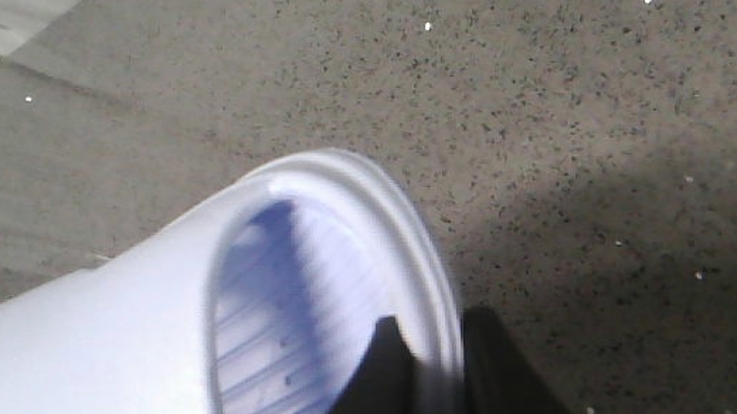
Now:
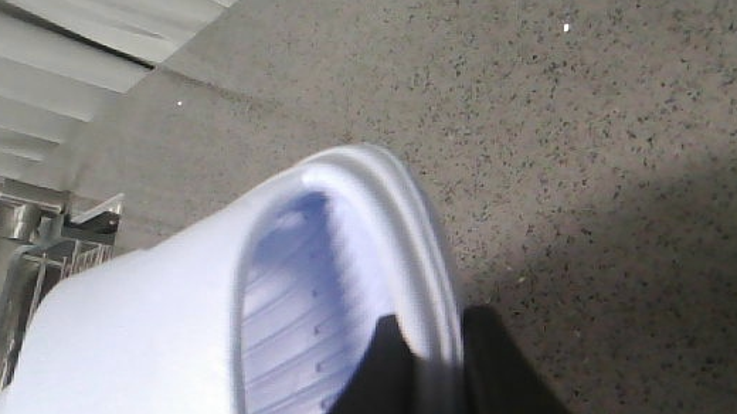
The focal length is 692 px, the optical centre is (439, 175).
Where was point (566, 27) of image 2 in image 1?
[427, 26]
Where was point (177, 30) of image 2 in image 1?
[26, 20]
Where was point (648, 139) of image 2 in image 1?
[500, 132]
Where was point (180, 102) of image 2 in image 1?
[29, 98]
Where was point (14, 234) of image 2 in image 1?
out of view
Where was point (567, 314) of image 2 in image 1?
hidden
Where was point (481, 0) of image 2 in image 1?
out of view
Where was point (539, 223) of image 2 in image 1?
hidden
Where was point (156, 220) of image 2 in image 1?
[0, 225]
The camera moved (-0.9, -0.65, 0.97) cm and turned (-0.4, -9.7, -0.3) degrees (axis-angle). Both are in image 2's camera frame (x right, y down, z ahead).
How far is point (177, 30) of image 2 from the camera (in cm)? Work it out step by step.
Same point in image 1: (26, 20)
Lens distortion: small
With the camera's turn undone = (26, 20) rotated by (0.4, 9.7, 0.3) degrees = (172, 26)
Parallax in x = 172 - 177 = -5 px, too small to triangulate
Depth by eye ≈ 85.1 cm
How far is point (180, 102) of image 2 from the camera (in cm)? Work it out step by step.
Same point in image 1: (29, 98)
Lens distortion: small
With the camera's turn undone = (29, 98) rotated by (0.4, 9.7, 0.3) degrees = (174, 98)
Parallax in x = 174 - 180 = -6 px, too small to triangulate
Depth by eye ≈ 84.4 cm
